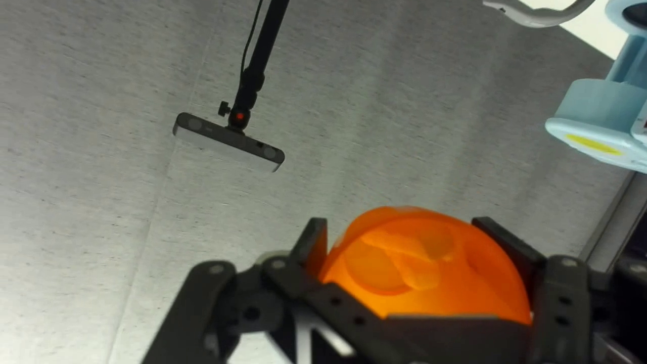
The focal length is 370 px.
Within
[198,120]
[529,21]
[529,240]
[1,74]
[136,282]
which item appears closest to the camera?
[529,21]

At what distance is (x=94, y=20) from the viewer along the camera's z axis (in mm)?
907

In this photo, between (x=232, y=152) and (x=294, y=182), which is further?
(x=294, y=182)

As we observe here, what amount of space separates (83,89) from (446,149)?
1.008 meters

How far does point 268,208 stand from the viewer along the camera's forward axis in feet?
3.592

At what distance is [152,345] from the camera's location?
85mm

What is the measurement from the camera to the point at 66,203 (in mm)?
1008

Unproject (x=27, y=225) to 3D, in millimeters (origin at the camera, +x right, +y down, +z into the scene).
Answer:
(-807, 114, 1006)

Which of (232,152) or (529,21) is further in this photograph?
(232,152)

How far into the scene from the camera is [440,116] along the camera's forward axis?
1.095 metres

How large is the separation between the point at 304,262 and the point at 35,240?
1.200 m

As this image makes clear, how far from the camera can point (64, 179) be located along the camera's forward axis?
99.1 cm

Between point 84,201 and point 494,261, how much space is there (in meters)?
1.136

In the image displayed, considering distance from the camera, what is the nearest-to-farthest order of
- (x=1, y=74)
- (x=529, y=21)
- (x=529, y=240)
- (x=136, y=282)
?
1. (x=529, y=21)
2. (x=1, y=74)
3. (x=136, y=282)
4. (x=529, y=240)

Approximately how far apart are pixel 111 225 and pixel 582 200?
147.6cm

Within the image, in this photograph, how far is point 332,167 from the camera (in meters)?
1.089

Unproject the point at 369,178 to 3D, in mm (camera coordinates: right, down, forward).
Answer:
(131, -17, 1113)

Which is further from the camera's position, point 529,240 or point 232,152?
point 529,240

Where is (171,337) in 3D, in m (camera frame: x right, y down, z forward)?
(-0.036, 0.036, 0.087)

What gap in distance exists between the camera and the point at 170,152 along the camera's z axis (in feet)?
3.329

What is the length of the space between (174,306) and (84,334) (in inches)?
50.93

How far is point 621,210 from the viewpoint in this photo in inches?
49.07

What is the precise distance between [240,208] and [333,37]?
0.547m
